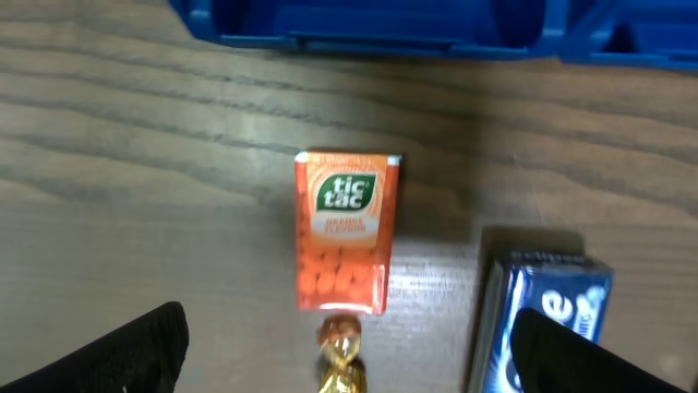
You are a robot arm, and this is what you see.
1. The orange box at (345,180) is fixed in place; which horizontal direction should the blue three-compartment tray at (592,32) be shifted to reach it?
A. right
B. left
B
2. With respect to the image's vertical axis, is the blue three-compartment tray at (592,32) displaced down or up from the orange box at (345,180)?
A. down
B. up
B
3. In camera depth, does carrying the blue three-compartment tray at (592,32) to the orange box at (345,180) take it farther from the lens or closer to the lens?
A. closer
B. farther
B
